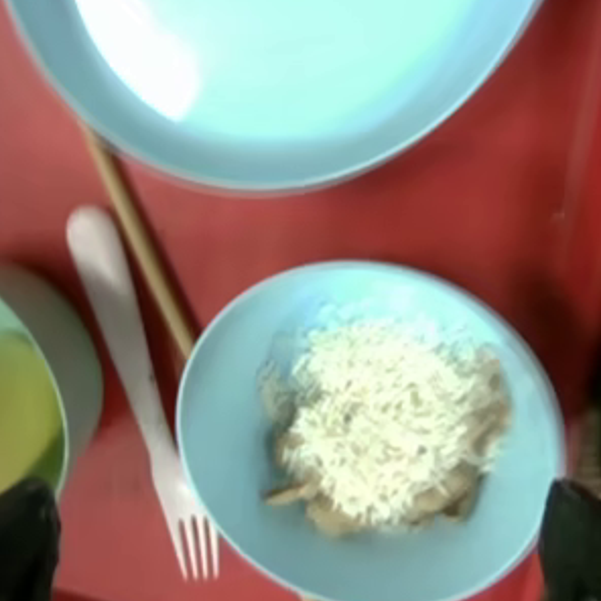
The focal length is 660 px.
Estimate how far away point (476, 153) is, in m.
0.218
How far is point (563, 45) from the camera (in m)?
0.204
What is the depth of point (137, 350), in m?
0.260
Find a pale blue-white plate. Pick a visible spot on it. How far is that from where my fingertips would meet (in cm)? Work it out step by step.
Where the fingertips would meet: pixel (296, 510), depth ≈ 9.5 cm
Pale blue-white plate: pixel (260, 37), depth ≈ 22.2 cm
Forward = object depth − fingertip depth = 22.2 − 9.5 = 12.7 cm
Right of the fingertips ≈ -1.2 cm
Down from the fingertips ≈ -11.3 cm
Distance = √(forward² + right² + down²) = √(12.7² + (-1.2)² + (-11.3)²) = 17.0 cm
